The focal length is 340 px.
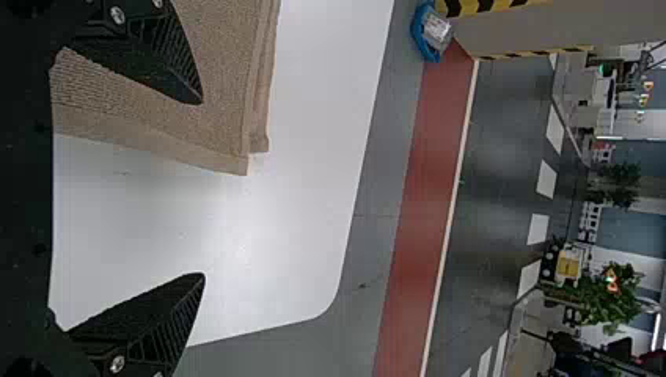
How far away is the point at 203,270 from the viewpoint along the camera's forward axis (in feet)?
0.933

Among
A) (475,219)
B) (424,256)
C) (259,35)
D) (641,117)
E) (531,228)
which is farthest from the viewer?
(641,117)

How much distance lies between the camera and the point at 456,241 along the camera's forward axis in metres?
3.074

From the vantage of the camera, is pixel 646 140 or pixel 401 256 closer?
pixel 401 256

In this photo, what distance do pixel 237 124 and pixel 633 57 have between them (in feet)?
35.747

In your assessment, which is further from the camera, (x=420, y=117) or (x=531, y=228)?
(x=531, y=228)

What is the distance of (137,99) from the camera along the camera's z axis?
21.5 cm

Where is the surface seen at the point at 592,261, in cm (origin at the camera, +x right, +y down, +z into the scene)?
(900.1, 263.3, 1193.3)

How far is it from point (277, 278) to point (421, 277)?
7.982 feet

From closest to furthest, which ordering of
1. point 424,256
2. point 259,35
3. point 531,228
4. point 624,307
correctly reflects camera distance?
1. point 259,35
2. point 424,256
3. point 531,228
4. point 624,307

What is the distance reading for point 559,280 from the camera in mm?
7131

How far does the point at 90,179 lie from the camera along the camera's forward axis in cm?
21.6

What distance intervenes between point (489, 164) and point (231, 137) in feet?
12.004

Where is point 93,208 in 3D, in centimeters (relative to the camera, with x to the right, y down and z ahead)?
(-15.9, 1.4, 21.9)

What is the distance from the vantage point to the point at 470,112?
2.902 meters

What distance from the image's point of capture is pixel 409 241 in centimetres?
233.8

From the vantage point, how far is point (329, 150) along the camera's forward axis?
0.382 m

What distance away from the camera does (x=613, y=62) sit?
290.19 inches

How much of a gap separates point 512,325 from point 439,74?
490.4 centimetres

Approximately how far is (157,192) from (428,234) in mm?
2491

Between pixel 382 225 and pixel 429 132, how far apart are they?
774 millimetres

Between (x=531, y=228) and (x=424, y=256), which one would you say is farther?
(x=531, y=228)

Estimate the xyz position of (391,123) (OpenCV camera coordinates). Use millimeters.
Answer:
(308, -366, 1958)
